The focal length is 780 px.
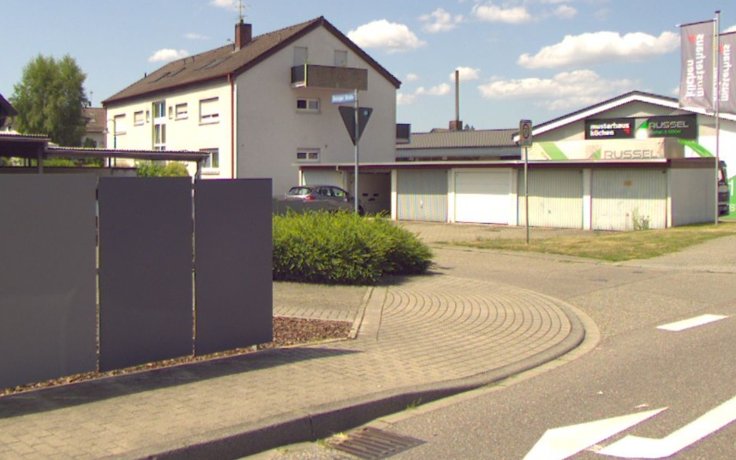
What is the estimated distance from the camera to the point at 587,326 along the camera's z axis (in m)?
9.18

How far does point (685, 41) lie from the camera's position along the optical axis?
29618 millimetres

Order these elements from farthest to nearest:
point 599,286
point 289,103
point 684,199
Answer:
point 289,103, point 684,199, point 599,286

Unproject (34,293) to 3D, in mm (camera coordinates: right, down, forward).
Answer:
(-2284, 429, 5072)

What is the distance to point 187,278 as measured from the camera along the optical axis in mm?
6125

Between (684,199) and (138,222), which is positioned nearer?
(138,222)

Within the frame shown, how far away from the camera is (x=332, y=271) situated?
12155mm

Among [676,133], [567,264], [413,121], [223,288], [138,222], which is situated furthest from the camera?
[413,121]

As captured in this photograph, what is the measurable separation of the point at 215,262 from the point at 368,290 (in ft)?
17.2

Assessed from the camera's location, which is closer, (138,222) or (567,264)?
(138,222)

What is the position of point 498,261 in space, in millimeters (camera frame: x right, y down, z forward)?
(2594, 616, 16923)

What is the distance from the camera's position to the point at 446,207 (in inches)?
1323

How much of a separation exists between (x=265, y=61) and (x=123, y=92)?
1831 centimetres

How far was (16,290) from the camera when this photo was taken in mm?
4977

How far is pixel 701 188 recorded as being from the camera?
99.7 ft

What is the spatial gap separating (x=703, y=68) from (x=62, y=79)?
51.6 meters

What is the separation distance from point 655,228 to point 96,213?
21794 mm

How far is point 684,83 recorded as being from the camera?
97.3 feet

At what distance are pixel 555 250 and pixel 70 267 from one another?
15549 mm

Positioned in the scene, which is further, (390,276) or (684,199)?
(684,199)

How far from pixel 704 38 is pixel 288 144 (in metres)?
20.9

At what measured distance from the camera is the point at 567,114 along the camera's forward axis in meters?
45.4

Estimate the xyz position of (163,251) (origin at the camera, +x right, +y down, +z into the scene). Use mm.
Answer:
(-1592, 166, 5915)
